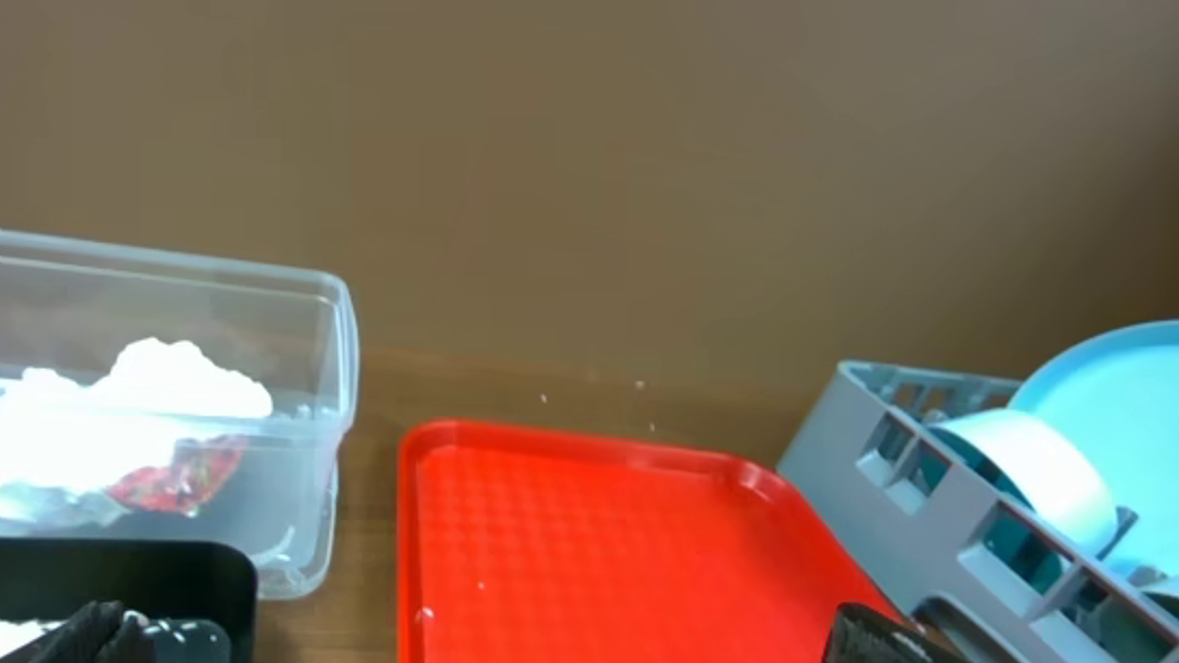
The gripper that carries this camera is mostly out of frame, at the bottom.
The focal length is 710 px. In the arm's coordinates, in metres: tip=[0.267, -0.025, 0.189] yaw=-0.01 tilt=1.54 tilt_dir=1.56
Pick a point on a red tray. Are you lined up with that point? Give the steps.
Red tray: pixel (629, 575)
Going straight down, the gripper lands: below the picture
Offset right in the picture ≈ 0.128 m
Offset up in the picture ≈ 0.253 m
Picture right, in the arm's axes = (cos(yaw), sin(yaw)) = (cos(-0.01), sin(-0.01)) = (1.000, -0.010)
Picture up, in the arm's axes = (-sin(yaw), cos(yaw)) = (0.010, 1.000)
Move = offset right × picture right + offset up × picture up = 0.128 × (1.000, -0.010) + 0.253 × (0.010, 1.000) = (0.131, 0.252) m
New position = tip + move = (0.267, -0.025) + (0.131, 0.252) = (0.398, 0.227) m
Distance to move = √(0.131² + 0.252²) = 0.284 m
Lined up (within 0.02 m)? 0.284 ≥ 0.02, so no
